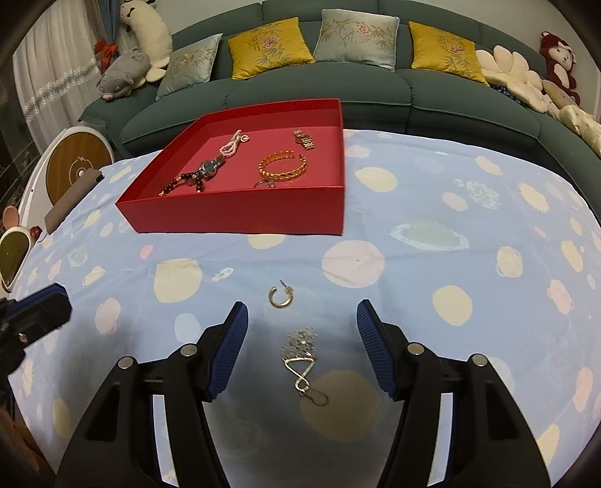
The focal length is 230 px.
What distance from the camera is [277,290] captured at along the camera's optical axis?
6.49 inches

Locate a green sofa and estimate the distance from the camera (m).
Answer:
(376,94), 0.655 m

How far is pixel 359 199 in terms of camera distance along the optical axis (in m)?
0.217

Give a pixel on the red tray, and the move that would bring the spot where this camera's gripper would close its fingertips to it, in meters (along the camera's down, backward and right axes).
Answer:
(240,218), offset (-0.057, -0.059, -0.051)

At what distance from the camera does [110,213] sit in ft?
0.899

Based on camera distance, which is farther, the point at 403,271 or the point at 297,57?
the point at 297,57

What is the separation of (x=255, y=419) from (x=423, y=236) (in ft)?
0.616

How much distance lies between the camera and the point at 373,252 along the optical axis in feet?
0.578

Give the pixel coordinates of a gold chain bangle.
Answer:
[283, 169]

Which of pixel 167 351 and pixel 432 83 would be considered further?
pixel 432 83

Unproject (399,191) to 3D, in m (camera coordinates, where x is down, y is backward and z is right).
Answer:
(-0.053, -0.219, 0.102)

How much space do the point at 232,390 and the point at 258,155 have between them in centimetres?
27.8

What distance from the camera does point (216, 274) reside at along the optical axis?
0.589 feet

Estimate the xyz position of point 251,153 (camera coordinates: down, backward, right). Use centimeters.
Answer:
(-12.8, -30.6, -6.9)

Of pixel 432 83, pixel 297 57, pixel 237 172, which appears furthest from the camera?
pixel 297 57

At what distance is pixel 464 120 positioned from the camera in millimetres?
607

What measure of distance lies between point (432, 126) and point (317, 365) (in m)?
0.903

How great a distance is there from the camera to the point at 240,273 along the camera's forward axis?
7.00 inches

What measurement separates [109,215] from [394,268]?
0.391m

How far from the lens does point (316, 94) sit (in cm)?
69.3

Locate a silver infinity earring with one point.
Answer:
(302, 362)
